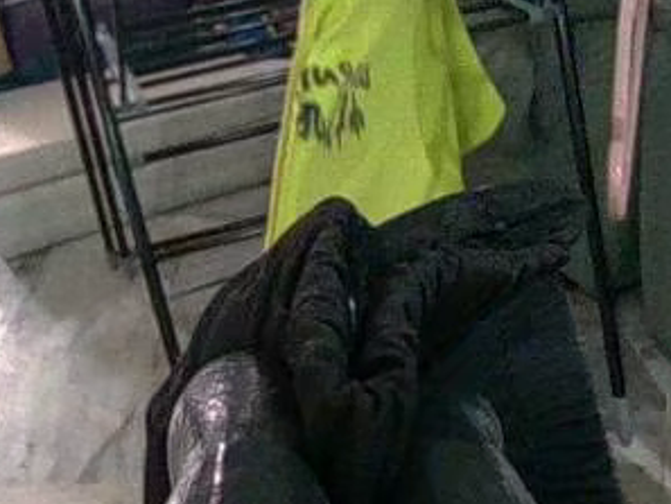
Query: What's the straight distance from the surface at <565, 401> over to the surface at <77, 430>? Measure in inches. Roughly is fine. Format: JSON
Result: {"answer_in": 48}
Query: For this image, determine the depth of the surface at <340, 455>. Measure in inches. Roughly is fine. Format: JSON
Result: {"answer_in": 3}
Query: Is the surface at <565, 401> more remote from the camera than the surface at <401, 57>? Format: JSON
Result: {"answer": false}
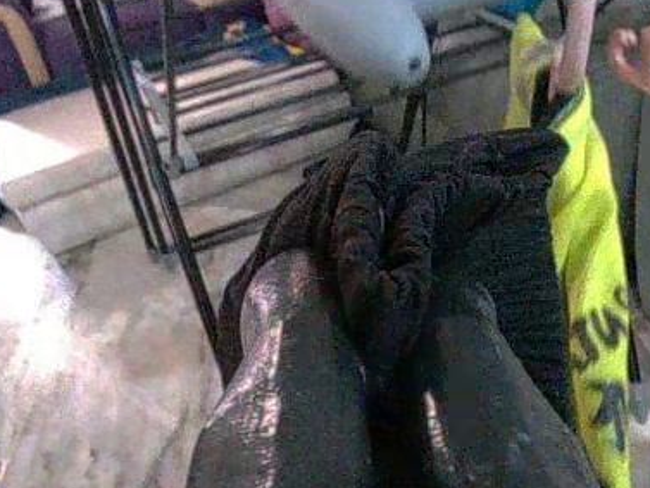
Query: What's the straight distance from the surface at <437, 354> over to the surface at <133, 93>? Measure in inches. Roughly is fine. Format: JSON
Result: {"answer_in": 30}
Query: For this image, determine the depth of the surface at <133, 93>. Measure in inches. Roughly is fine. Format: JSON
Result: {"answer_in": 31}
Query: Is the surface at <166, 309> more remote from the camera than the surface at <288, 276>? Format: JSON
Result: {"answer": true}
